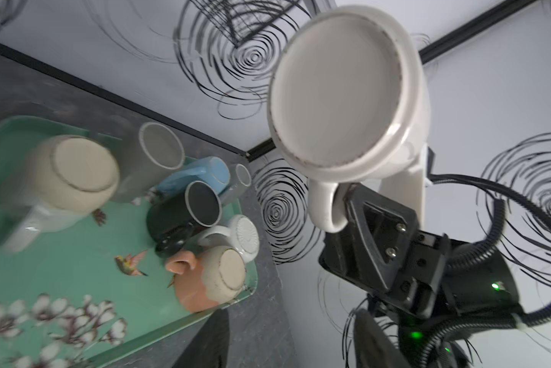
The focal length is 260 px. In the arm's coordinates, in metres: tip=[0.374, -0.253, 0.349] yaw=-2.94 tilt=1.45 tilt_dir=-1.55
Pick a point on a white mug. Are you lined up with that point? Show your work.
White mug: pixel (63, 182)
Spot straight below the gripper: below the image
Offset right in the image ≈ -0.062 m
Offset up in the image ≈ 0.168 m
Image right, in the arm's axes = (cos(yaw), sin(yaw)) = (cos(-2.94), sin(-2.94)) = (-0.980, -0.200)
Image up, in the arm's axes = (-sin(yaw), cos(yaw)) = (0.200, -0.980)
Move = offset right × image right + offset up × image up = -0.062 × (-0.980, -0.200) + 0.168 × (0.200, -0.980) = (0.094, -0.152) m
New position = tip + move = (0.374, -0.253) + (0.094, -0.152) = (0.468, -0.405) m
Distance to move = √(0.094² + (-0.152)²) = 0.179 m
Lined up (within 0.02 m)? 0.179 ≥ 0.02, so no
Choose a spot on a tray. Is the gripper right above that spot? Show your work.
Tray: pixel (65, 267)
Spot straight below the gripper: below the image
Offset right in the image ≈ 0.007 m
Offset up in the image ≈ 0.141 m
Image right, in the arm's axes = (cos(yaw), sin(yaw)) = (cos(-2.94), sin(-2.94)) = (-0.980, -0.200)
Image up, in the arm's axes = (-sin(yaw), cos(yaw)) = (0.200, -0.980)
Move = offset right × image right + offset up × image up = 0.007 × (-0.980, -0.200) + 0.141 × (0.200, -0.980) = (0.021, -0.140) m
New position = tip + move = (0.374, -0.253) + (0.021, -0.140) = (0.395, -0.393) m
Distance to move = √(0.021² + (-0.140)²) = 0.142 m
Lined up (within 0.02 m)? 0.142 ≥ 0.02, so no
